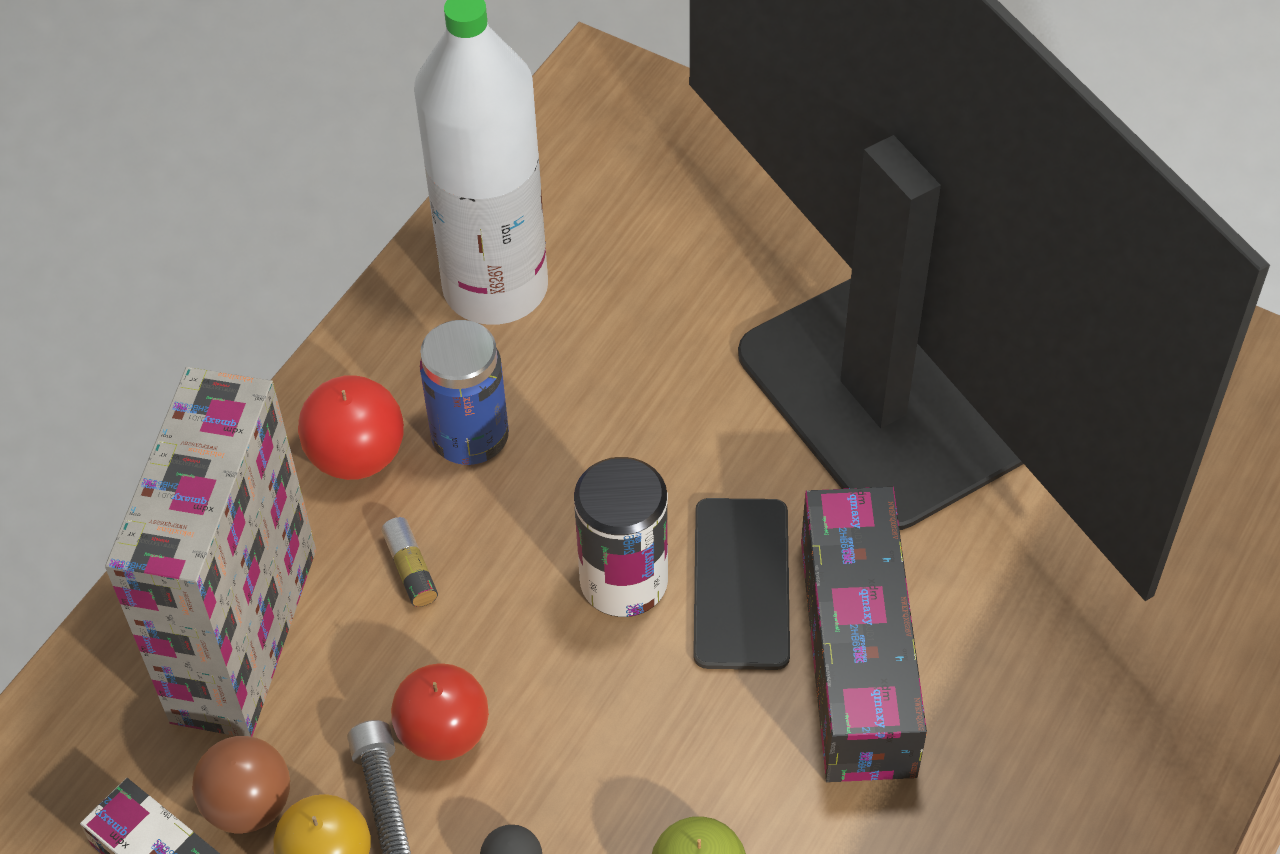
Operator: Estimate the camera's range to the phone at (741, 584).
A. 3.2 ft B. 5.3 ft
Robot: B. 5.3 ft
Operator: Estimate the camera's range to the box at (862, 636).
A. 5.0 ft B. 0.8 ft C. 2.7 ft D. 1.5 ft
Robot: A. 5.0 ft
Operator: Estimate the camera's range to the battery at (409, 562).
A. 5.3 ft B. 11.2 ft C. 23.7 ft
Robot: A. 5.3 ft
